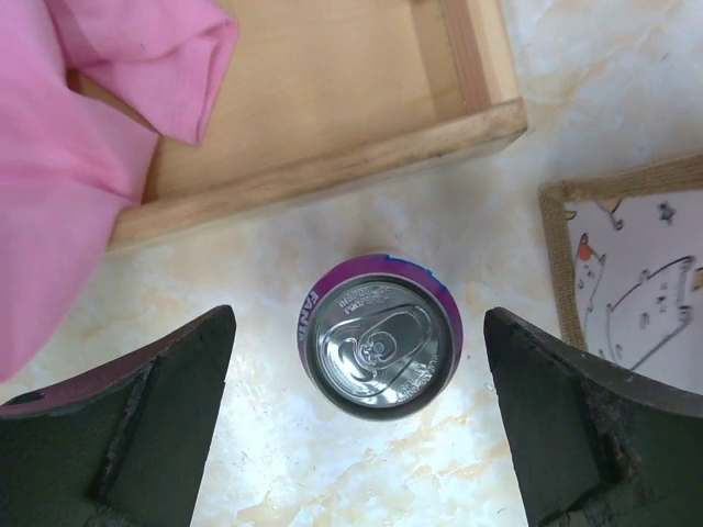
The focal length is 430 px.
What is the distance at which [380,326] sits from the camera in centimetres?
15.4

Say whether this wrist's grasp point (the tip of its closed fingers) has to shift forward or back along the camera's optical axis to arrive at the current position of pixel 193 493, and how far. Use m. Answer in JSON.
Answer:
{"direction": "back", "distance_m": 0.033}

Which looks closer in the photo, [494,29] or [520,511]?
[494,29]

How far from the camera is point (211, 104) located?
259 mm

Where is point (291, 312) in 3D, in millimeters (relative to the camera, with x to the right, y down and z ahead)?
(-41, 30, 271)

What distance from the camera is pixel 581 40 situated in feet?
0.825

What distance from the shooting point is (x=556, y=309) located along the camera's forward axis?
26.1cm

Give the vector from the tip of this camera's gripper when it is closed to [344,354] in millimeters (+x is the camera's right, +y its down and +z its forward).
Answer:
(-6, 13, 6)

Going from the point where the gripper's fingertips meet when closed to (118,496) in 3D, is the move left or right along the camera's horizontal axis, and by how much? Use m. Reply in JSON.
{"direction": "left", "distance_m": 0.046}

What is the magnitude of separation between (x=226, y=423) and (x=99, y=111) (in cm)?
19.8

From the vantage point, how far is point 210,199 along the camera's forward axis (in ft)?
0.714

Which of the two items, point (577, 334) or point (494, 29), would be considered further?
point (577, 334)

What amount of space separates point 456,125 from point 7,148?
0.229 m

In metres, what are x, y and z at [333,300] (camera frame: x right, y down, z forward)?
(-0.009, 0.013, 0.155)

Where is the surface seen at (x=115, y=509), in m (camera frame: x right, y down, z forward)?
(-0.045, 0.046, 0.080)

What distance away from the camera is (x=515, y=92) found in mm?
205

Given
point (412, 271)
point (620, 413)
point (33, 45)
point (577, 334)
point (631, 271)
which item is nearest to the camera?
point (620, 413)

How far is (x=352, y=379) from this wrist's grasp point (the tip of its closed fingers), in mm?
24

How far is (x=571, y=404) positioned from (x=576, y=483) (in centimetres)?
1.6

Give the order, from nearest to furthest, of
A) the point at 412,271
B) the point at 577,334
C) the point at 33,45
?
1. the point at 412,271
2. the point at 33,45
3. the point at 577,334

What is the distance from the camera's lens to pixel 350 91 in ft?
0.843

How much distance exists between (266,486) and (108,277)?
17.1cm

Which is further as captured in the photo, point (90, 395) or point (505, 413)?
point (505, 413)

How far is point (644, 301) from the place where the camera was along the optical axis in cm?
16.8

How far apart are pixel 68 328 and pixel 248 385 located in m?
0.126

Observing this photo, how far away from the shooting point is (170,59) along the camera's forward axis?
0.834ft

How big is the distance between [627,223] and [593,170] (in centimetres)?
7.7
